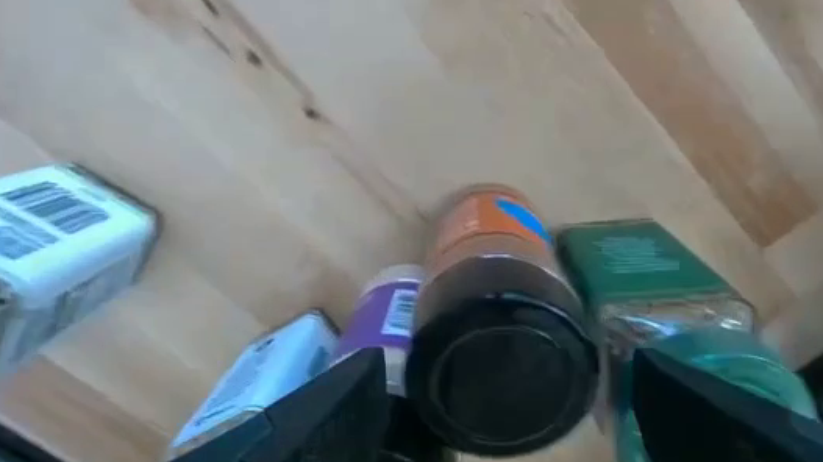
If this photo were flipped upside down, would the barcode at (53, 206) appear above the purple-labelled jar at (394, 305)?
no
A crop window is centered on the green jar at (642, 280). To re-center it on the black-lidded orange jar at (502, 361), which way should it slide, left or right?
left
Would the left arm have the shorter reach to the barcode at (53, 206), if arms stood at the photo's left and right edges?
yes
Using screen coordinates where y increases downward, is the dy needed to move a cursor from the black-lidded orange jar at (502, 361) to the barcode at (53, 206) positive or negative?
negative
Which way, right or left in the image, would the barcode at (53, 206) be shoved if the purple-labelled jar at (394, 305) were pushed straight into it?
left
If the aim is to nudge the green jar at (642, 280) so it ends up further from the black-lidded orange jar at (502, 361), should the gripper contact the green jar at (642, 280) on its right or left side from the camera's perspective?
left
